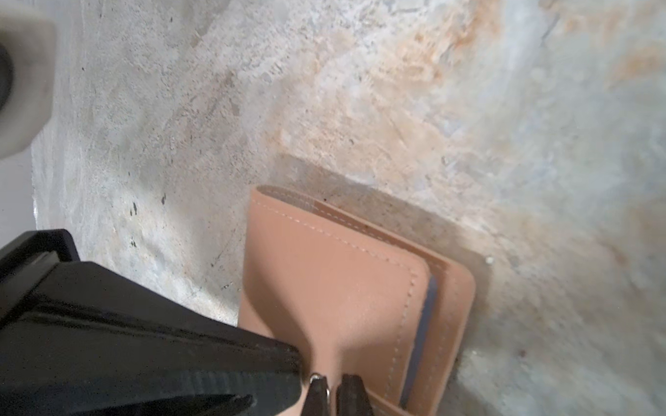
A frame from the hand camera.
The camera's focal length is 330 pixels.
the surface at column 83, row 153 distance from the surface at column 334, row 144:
29.3 centimeters
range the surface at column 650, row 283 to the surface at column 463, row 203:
3.9 centimeters
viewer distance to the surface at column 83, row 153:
30.0 centimeters
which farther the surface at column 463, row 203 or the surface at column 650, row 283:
the surface at column 463, row 203
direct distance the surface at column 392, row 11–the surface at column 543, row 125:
5.1 centimeters
